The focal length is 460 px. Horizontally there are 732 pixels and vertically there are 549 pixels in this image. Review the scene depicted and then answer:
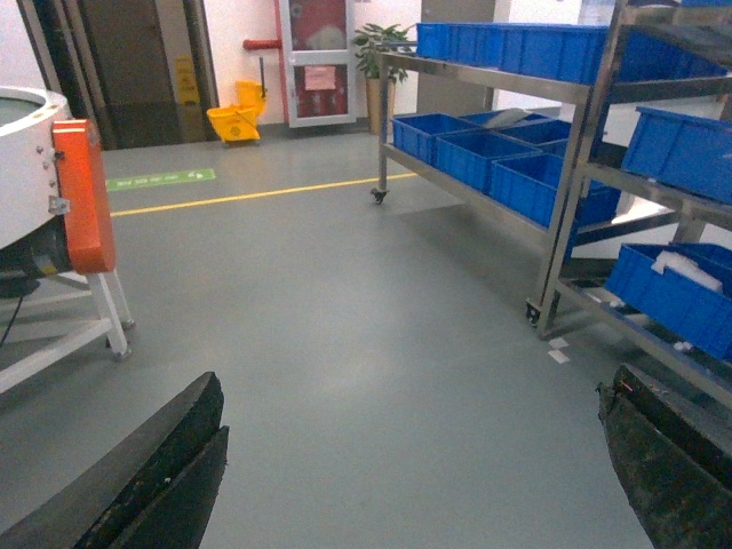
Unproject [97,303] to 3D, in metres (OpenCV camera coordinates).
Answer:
(-0.903, 0.062, 1.499)

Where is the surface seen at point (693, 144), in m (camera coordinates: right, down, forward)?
(0.816, -0.360, 1.177)

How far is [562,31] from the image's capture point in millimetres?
1465

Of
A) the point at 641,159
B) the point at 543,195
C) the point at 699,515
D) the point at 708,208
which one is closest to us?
the point at 699,515

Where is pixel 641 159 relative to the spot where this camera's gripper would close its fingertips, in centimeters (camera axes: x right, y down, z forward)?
(74.7, -38.0, 120.8)

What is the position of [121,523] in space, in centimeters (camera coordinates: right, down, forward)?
(-3.9, 3.7, 7.1)

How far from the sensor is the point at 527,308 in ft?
6.03

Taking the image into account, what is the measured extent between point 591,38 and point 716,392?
1.06 meters

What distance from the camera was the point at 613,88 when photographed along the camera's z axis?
1309 mm

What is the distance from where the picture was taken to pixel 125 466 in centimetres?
7.3

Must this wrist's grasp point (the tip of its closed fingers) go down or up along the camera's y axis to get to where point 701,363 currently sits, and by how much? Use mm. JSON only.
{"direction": "down", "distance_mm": 208}

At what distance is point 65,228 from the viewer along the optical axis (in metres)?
1.24

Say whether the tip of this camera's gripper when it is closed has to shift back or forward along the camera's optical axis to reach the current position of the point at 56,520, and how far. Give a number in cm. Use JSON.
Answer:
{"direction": "back", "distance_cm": 3.5}

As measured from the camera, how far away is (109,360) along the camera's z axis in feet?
5.31

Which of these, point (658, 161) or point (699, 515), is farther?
point (658, 161)

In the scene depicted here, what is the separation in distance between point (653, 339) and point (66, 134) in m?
1.73

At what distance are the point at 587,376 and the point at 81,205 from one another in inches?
64.78

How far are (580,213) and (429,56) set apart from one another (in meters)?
1.40

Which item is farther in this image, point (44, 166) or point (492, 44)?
point (492, 44)

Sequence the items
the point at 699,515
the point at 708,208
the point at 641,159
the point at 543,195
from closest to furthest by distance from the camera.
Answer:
the point at 699,515 < the point at 708,208 < the point at 641,159 < the point at 543,195

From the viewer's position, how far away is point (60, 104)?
4.563ft

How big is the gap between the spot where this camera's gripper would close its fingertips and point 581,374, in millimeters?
1668

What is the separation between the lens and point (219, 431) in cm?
10.6

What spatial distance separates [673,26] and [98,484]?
4.988ft

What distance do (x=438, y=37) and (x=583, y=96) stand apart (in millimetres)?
1201

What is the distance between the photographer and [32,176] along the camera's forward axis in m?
1.14

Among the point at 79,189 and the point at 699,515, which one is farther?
the point at 79,189
